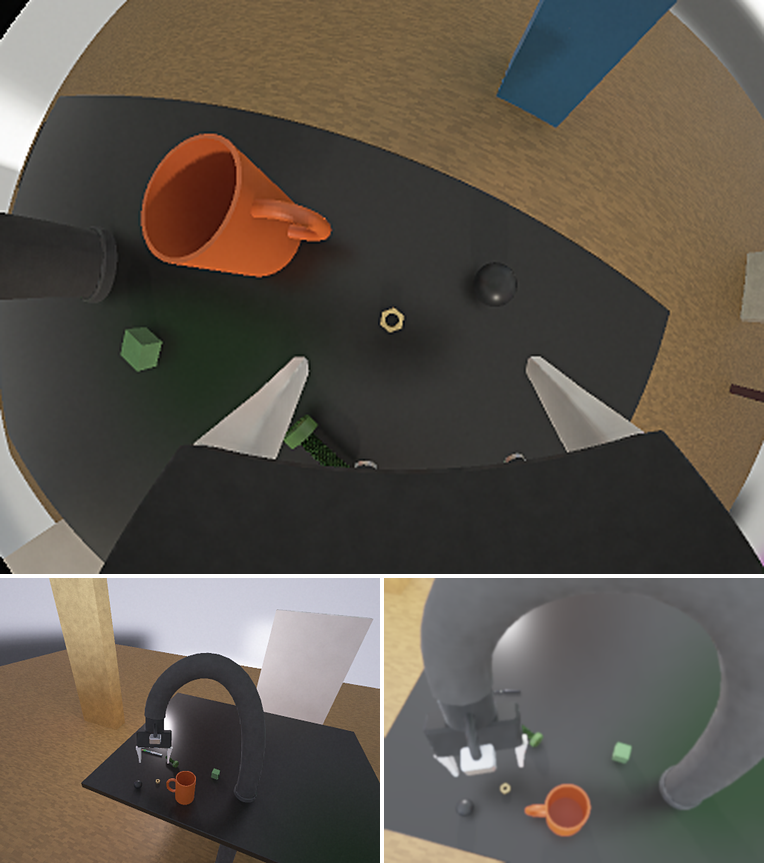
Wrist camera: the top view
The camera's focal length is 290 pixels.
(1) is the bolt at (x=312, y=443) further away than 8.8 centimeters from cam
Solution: yes
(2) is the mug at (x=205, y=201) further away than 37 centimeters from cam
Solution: no
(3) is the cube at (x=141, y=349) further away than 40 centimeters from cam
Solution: no
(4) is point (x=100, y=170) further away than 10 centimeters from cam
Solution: yes
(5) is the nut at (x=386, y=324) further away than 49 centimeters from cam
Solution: no
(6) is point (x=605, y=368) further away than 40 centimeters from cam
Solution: no
